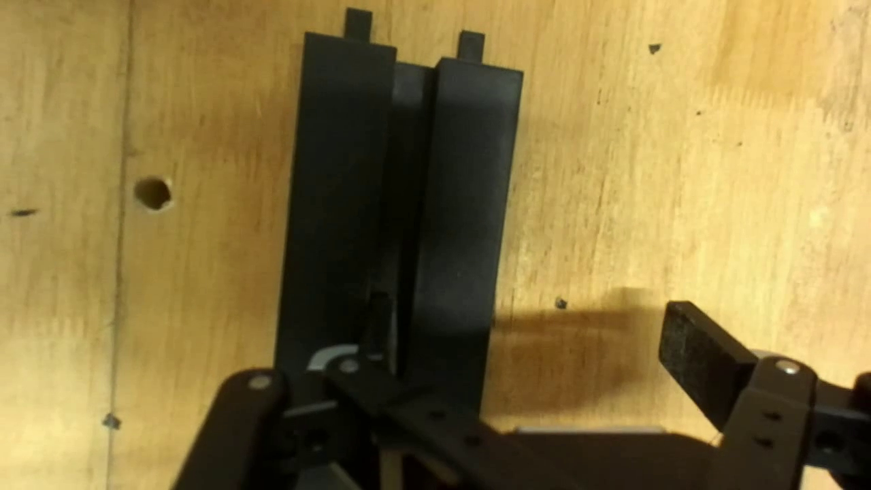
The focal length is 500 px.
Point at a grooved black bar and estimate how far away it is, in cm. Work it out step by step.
Location: (476, 106)
Endpoints: (419, 229), (501, 238)
Apparent size = √((501 − 419)² + (238 − 229)²) = 82 px
Actual size ≈ 2.6 cm
Distance = focal length × actual size ÷ apparent size = 500 × 2.6 ÷ 82 = 15.9 cm
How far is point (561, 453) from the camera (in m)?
0.089
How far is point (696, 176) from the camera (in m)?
0.179
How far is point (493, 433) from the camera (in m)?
0.086
